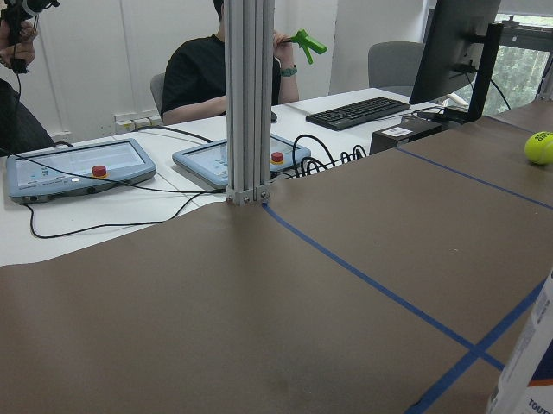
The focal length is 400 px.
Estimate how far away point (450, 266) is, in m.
0.518
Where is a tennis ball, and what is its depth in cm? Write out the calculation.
Pixel: (538, 148)
Opposite edges: (538, 132), (538, 164)
Apparent span = 164 - 132 = 32 px
Real span: about 6.6 cm
Depth = focal length * real span / apparent span = 400 * 6.6 / 32 = 82.5 cm
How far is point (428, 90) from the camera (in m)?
1.105
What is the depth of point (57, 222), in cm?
75.5
